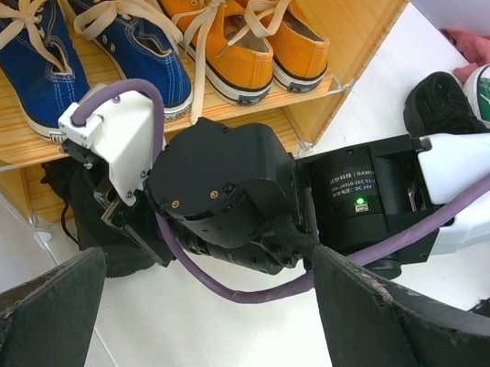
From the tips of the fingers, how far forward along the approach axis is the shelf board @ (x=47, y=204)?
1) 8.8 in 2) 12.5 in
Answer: 1
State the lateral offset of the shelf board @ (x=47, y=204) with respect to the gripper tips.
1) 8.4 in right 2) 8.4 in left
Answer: 2
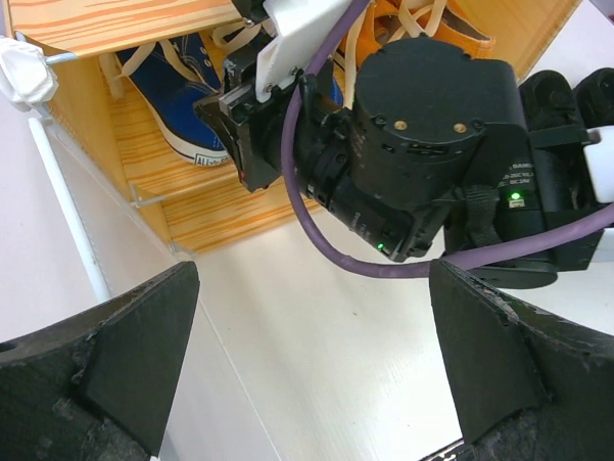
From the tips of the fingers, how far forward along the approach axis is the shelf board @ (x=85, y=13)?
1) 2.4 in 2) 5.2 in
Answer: 2
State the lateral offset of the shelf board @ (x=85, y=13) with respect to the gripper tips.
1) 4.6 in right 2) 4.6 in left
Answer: 2
